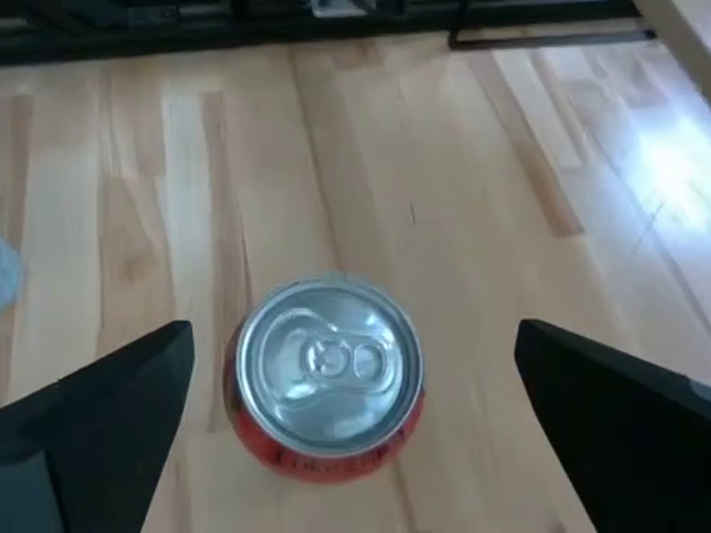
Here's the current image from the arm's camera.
Question: The short red aluminium can near (329,375) — depth? Measure in centimetres.
Answer: About 13.7 centimeters

Question: How far off is the point at (67,403) from whoever took this picture? Measure in centimetres.
Answer: About 6.5 centimeters

Question: The point at (683,138) is how far from the camera? Measure in centimetres.
Answer: About 37.7 centimeters

Question: Say which is more distant from the camera: the point at (154,267) or the point at (674,424).
Answer: The point at (154,267)

Question: Range to the point at (9,351)? Measure in centimetres.
Answer: About 24.2 centimeters

Question: What depth would a depth sensor at the camera report for the point at (522,289)? Measure in centimetres.
Answer: About 30.0 centimeters

